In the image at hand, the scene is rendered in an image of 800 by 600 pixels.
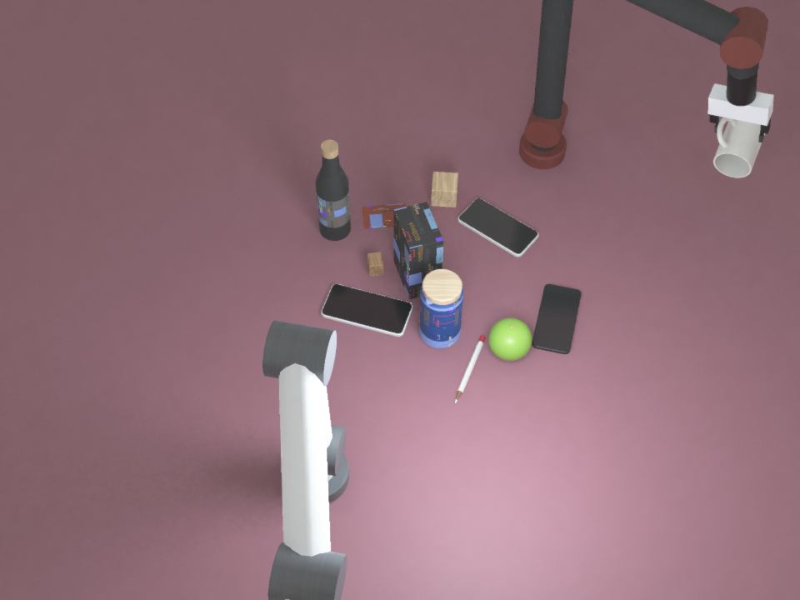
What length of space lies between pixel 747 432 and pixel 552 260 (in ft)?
1.560

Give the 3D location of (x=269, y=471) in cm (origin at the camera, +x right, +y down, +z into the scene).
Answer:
(-21.6, 28.4, 204.6)

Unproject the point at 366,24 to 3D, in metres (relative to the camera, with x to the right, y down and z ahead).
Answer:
(-0.073, -0.595, 2.667)

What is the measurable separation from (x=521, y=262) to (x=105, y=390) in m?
0.786

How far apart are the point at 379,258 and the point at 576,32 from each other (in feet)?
2.489

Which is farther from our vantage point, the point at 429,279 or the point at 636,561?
the point at 429,279

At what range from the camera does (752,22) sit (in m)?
2.022

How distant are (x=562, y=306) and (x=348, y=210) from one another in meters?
0.430

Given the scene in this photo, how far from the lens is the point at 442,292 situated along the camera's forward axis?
81.73 inches

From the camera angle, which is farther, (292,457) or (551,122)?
(551,122)

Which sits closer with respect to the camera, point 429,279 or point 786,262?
point 429,279

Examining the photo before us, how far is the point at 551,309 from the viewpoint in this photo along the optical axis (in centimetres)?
222.5

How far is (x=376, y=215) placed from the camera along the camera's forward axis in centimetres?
236.0

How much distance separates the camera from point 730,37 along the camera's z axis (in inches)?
79.29

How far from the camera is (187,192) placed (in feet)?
7.855

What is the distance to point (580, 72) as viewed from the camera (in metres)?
2.583

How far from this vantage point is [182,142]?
246.9 centimetres
